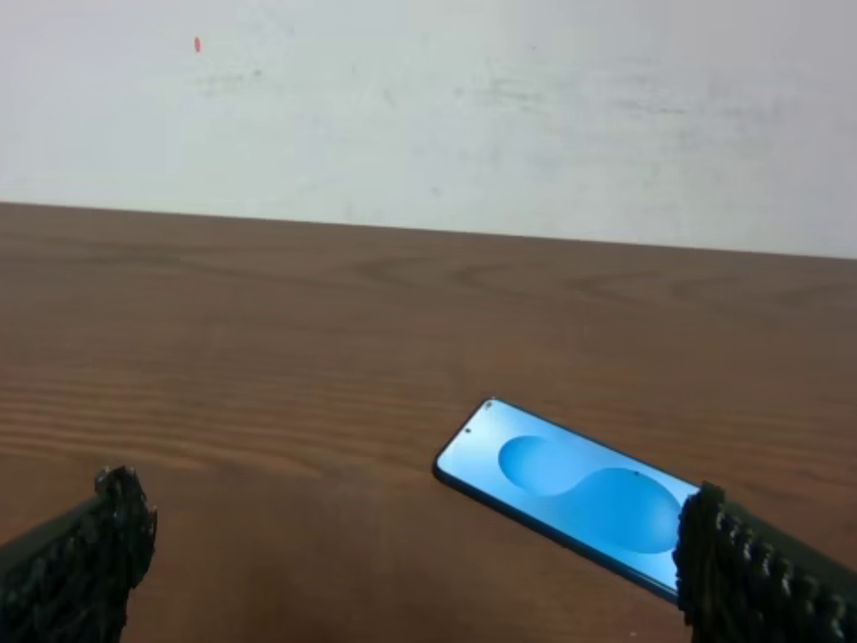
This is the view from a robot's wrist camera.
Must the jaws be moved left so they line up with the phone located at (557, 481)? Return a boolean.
False
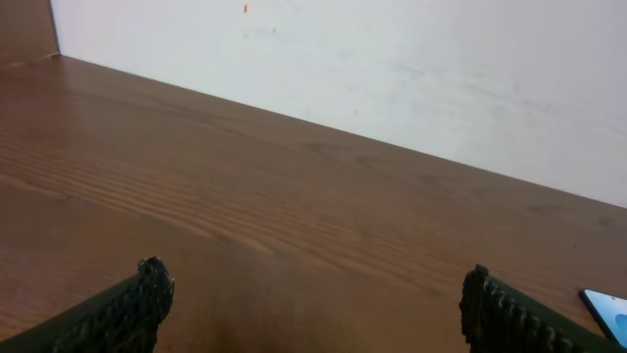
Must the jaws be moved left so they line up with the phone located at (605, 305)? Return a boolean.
False
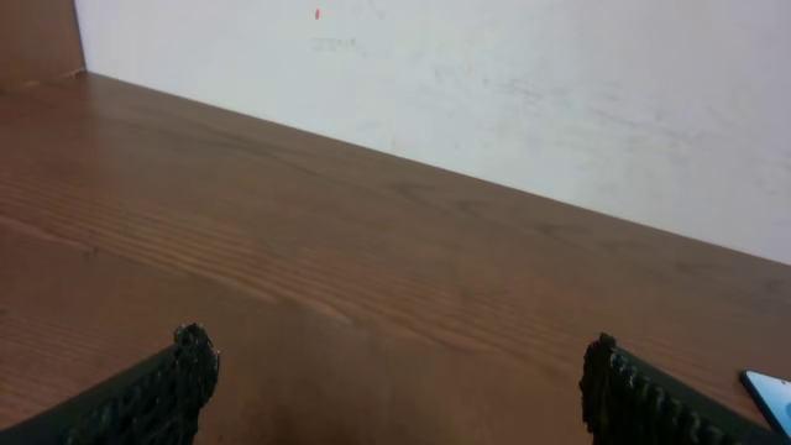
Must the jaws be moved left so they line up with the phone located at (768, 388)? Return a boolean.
False
